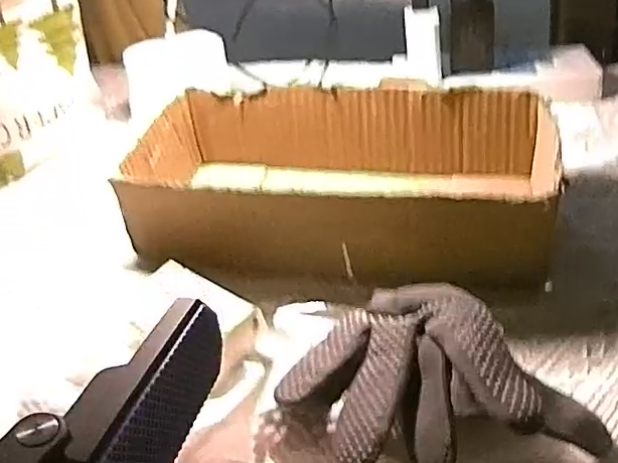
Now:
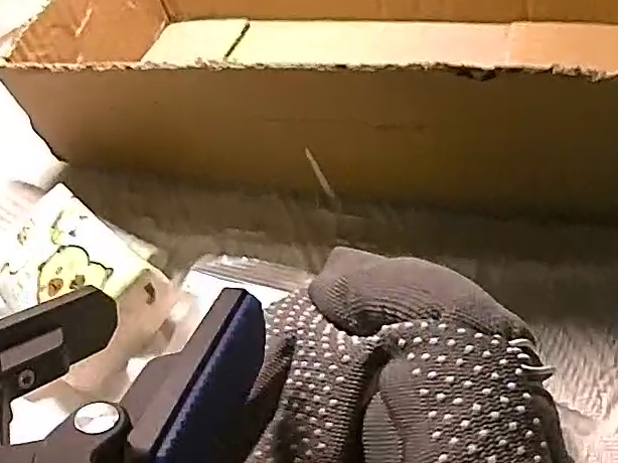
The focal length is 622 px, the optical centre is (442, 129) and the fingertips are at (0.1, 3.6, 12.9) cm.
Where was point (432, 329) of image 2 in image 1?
[449, 305]
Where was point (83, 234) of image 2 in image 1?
[199, 291]
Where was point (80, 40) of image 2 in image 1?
[152, 168]
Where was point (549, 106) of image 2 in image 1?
[488, 215]
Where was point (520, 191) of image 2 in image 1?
[468, 269]
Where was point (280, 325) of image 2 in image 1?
[358, 322]
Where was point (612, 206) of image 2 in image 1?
[521, 276]
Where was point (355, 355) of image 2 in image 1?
[408, 326]
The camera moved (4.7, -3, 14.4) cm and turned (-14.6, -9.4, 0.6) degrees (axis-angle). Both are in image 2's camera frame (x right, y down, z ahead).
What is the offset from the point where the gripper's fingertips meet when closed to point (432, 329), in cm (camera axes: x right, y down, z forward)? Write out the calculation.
Match in image 1: (449, 305)
Lens distortion: small
With the camera's turn undone = (449, 305) rotated by (14.6, 9.4, -0.6) degrees = (551, 142)
Parallax in y = 142 - 329 = -187 px
Pixels from centre = 142 - 129 = 13 px
Depth = (focal length · move down - pixels from centre · move ahead) / parallax = (622 · (-3) - 13 · 14.4) / (-187) = (-1866 - 187.2) / (-187) = -2053.2 / (-187) = 11.0 cm
Right of the camera ≈ -0.2 cm
Down from the camera ≈ 3.7 cm
Offset = (right, down, depth) - fingertips = (-0.2, 3.7, 11.0) - (0.1, 3.6, 12.9) = (-0.3, 0.1, -1.9) cm
Between the fingers? yes
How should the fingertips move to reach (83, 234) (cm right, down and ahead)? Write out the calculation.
Match in image 1: (199, 291)
Lens distortion: too large to triangulate
Depth by eye ≈ 17.7 cm
Right of the camera ≈ -11.8 cm
Down from the camera ≈ 3.4 cm
Offset = (right, down, depth) - fingertips = (-11.8, 3.4, 17.7) - (0.1, 3.6, 12.9) = (-11.9, -0.2, 4.8) cm
Between the fingers? no
